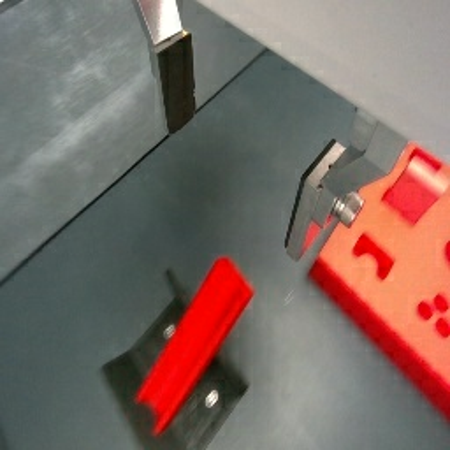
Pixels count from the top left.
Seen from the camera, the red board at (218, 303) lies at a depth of 26.3 cm.
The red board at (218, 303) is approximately 4.4 cm in width.
